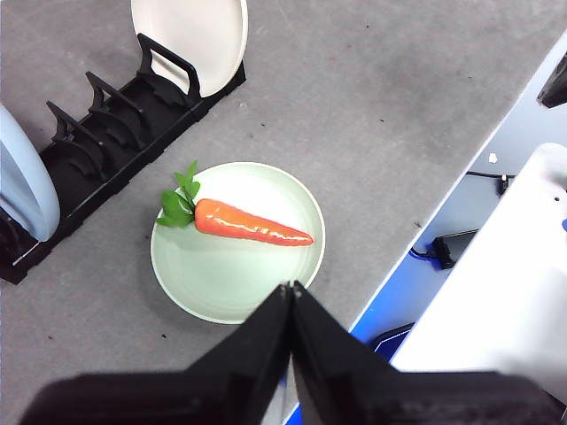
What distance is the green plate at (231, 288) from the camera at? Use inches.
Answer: It's about 18.0 inches away.
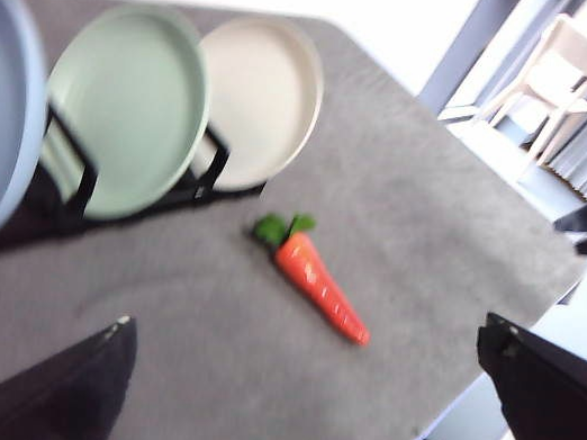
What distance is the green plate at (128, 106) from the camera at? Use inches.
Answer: It's about 20.2 inches away.
